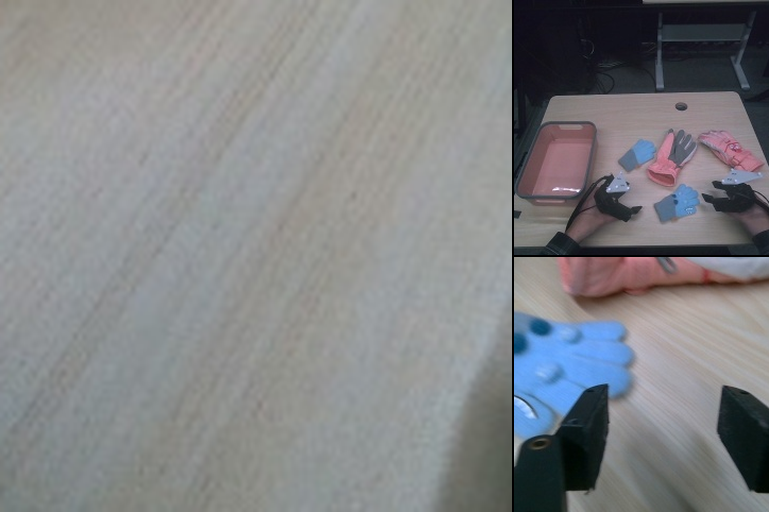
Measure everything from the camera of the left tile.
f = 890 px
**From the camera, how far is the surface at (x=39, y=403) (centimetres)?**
Maybe 10.3 cm.

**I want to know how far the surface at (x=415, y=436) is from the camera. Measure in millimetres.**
107 mm or so.

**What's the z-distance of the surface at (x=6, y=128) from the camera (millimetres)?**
Depth: 120 mm.

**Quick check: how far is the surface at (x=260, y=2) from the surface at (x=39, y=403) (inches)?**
Approximately 2.7 in.

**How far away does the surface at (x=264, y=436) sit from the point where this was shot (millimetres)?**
Depth: 105 mm.

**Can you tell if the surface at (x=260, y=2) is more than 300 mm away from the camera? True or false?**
false

